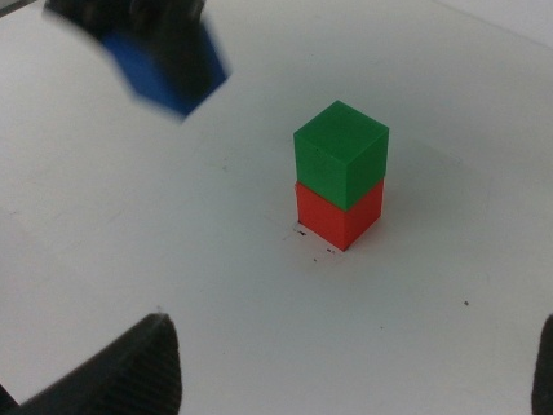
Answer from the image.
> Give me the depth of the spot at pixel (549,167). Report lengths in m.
0.525
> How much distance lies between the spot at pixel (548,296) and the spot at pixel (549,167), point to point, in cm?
14.6
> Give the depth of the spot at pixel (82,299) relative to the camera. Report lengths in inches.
17.8
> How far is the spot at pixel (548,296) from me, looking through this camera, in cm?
43.3
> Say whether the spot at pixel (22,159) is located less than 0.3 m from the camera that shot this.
no
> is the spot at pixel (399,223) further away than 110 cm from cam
no
